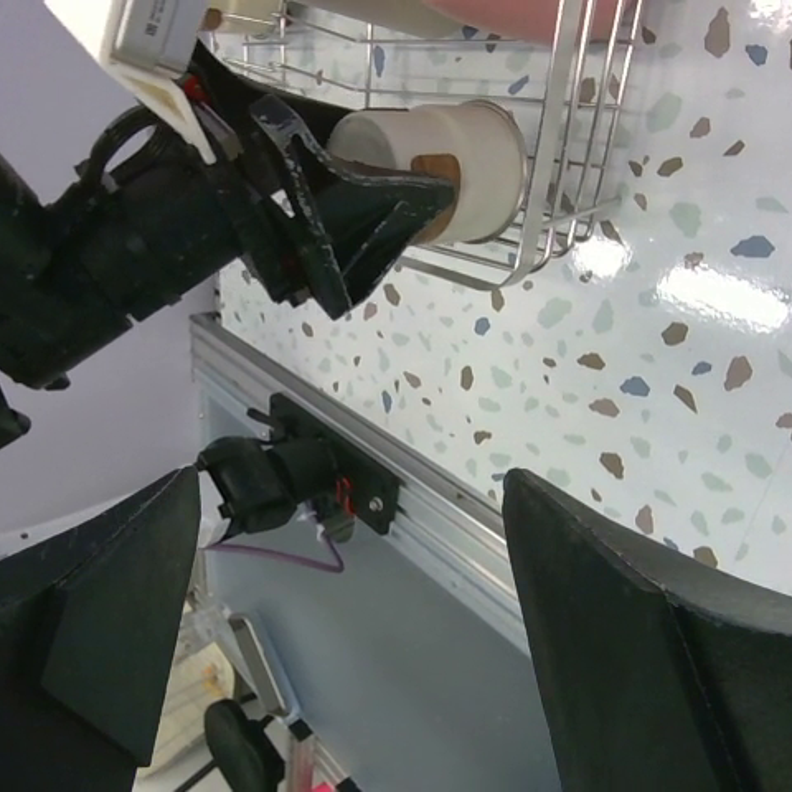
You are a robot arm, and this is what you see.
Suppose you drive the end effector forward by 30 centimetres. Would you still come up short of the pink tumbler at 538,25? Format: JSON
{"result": false}

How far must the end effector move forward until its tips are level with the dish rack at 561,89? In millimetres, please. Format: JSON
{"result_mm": 191}

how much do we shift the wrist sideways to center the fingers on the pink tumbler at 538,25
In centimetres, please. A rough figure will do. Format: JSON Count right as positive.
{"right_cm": 9}

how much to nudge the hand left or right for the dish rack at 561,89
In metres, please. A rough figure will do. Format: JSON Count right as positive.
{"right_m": 0.09}

